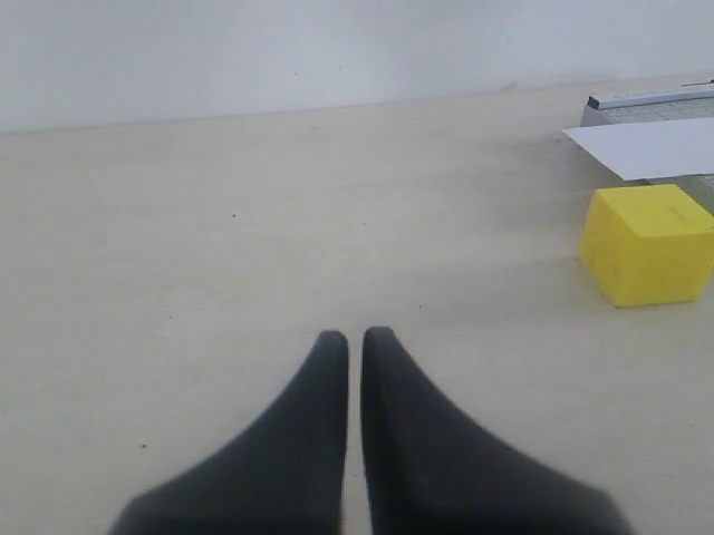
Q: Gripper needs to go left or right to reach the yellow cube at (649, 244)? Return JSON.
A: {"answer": "right"}
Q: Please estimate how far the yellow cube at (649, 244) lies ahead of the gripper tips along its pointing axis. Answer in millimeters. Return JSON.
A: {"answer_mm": 222}
